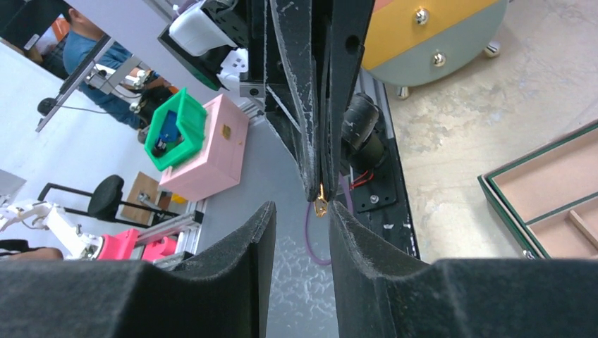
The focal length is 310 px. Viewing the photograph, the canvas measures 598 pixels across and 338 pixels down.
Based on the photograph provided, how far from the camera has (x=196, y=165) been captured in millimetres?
690

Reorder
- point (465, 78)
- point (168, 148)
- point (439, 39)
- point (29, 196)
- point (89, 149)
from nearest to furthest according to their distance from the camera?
point (439, 39) < point (465, 78) < point (168, 148) < point (29, 196) < point (89, 149)

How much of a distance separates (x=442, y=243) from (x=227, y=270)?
399 mm

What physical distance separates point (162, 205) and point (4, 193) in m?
1.099

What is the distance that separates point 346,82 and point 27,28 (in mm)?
1183

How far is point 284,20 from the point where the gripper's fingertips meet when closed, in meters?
0.090

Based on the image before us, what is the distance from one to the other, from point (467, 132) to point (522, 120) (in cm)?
7.1

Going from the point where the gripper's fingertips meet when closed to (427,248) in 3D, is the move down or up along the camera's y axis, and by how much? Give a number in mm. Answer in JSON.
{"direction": "down", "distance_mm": 85}

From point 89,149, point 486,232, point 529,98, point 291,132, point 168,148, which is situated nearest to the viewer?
point 291,132

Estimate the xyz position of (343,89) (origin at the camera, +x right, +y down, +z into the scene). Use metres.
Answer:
(0.020, -0.043, 0.157)

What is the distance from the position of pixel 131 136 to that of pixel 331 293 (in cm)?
305.3

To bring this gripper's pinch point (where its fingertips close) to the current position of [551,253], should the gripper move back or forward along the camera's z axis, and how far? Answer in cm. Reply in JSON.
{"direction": "forward", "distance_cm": 14.3}

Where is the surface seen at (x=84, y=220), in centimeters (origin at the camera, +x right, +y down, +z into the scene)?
(-164.6, 34.9, 226.2)

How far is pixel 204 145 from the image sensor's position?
71.3cm

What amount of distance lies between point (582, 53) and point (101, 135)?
3.178m

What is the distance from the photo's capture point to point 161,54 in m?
0.803

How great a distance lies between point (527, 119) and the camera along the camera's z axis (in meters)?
0.416

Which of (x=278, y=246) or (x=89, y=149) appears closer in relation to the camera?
(x=278, y=246)

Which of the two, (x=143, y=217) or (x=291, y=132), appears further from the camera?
(x=143, y=217)

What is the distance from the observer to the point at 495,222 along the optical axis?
14.88 inches

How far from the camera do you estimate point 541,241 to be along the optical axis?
30.1cm

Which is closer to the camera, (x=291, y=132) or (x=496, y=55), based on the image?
(x=291, y=132)

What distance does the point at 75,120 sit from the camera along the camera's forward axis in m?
2.576

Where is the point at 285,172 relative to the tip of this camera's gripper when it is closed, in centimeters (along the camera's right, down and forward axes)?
(-4.1, -1.9, 51.8)

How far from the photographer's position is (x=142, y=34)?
737 millimetres

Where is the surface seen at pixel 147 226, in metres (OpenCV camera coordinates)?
(-1.372, 0.458, 2.661)

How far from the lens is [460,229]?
1.308ft
